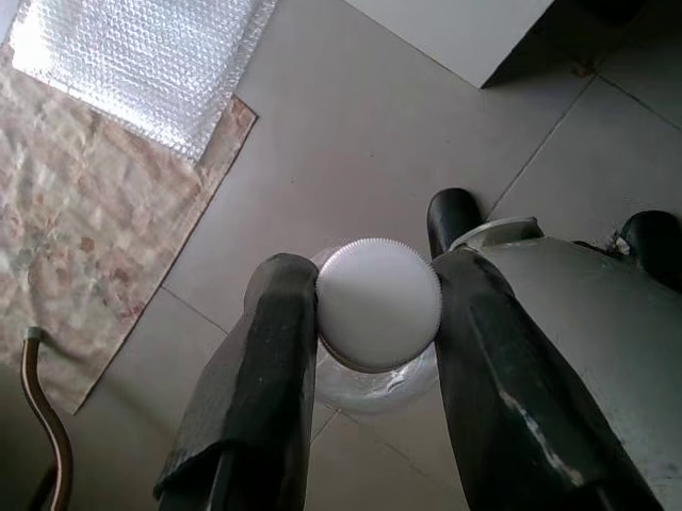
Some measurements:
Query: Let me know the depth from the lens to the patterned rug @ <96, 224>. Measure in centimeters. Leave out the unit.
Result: 67
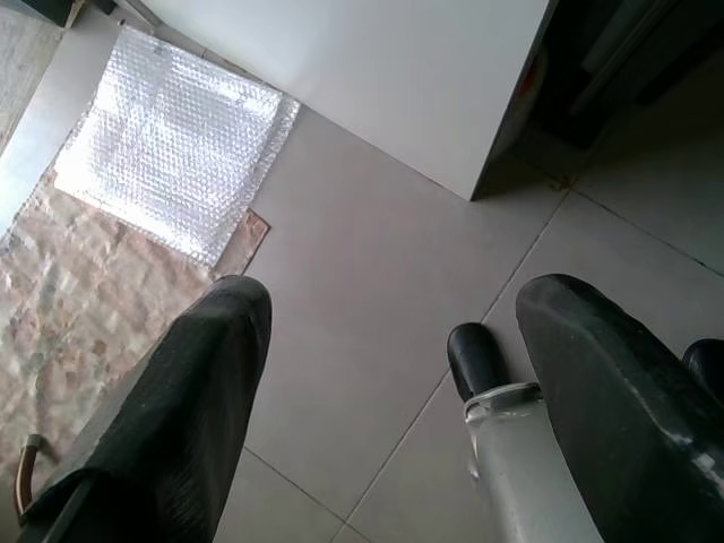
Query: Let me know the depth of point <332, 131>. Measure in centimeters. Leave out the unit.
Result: 66
